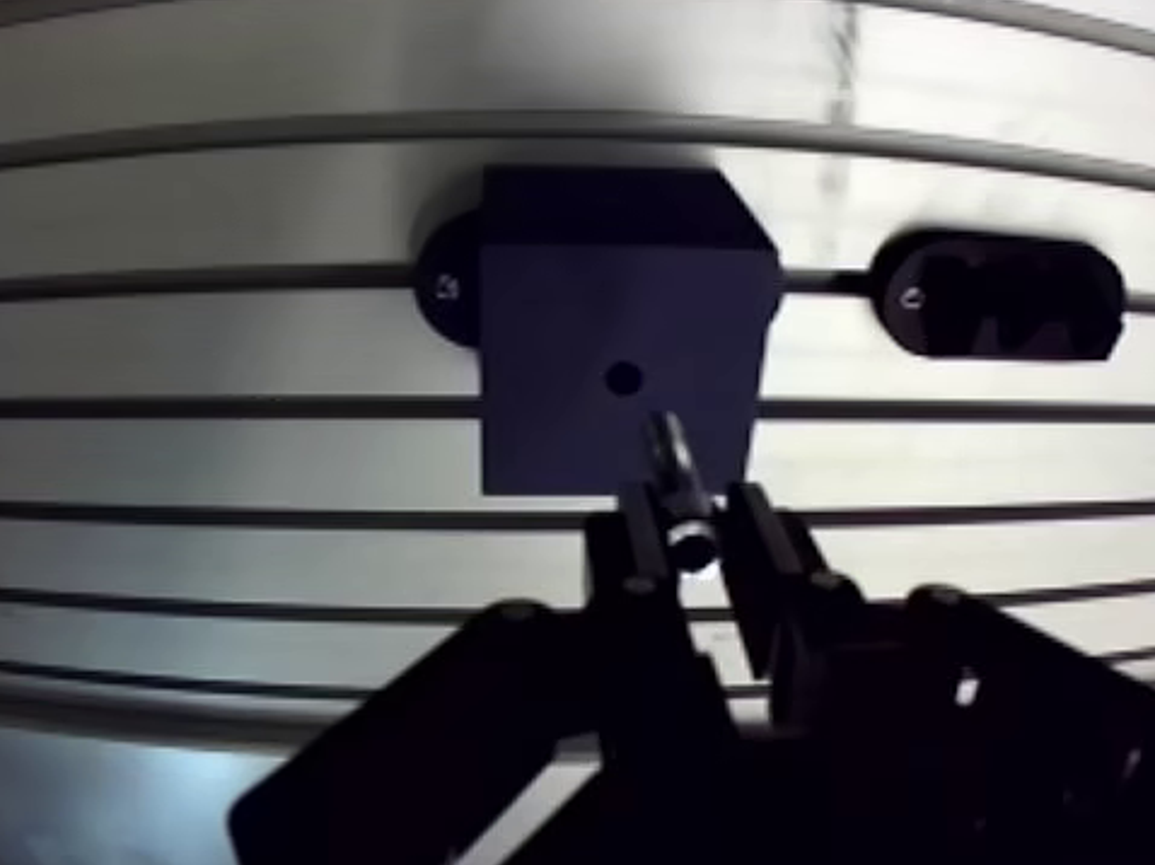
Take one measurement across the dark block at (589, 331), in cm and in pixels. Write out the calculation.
Actual span ≈ 7.3 cm
Endpoints: (482, 331), (767, 331)
Span in the image = 767 − 482 = 285 px
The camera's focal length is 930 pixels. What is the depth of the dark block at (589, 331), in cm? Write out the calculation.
Distance from the camera = focal length × actual span ÷ span in the image = 930 × 7.3 ÷ 285 = 23.8 cm
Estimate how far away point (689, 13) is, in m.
0.253
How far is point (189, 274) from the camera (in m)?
0.304
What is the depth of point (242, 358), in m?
0.314
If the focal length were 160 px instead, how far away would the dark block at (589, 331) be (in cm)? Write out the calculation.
Distance from the camera = focal length × actual span ÷ span in the image = 160 × 7.3 ÷ 285 = 4.1 cm
